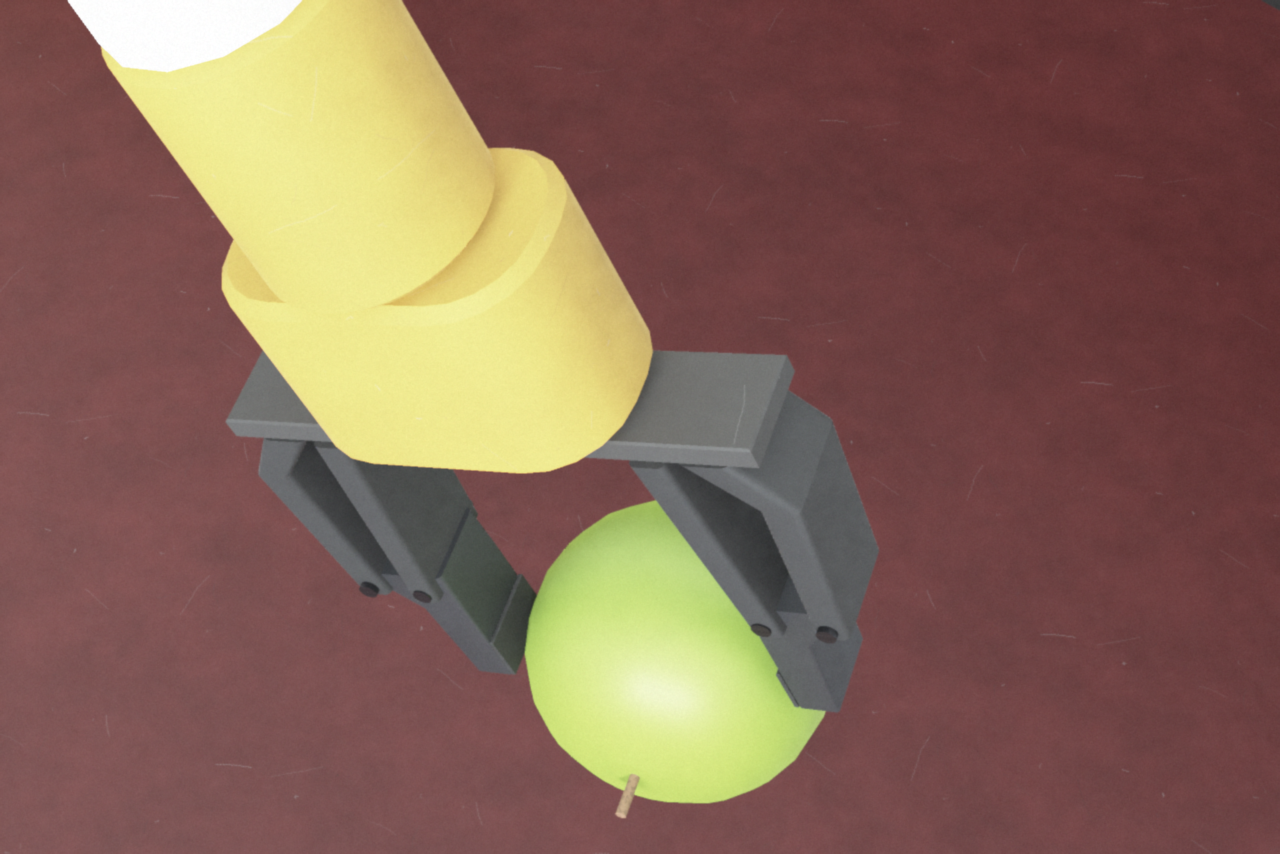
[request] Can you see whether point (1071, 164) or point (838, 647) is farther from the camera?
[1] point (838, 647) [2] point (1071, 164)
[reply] 2
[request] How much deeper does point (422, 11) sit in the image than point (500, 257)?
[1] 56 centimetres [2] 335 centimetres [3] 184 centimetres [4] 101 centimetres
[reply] 3
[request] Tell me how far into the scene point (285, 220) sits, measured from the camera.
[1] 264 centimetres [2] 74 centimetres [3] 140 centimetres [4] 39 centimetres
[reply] 4
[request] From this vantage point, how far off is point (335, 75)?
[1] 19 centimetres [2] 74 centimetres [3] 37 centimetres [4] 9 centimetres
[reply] 3
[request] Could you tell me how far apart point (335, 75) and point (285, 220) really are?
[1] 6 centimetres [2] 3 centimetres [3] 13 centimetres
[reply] 2
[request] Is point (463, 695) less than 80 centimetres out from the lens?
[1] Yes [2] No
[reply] 2
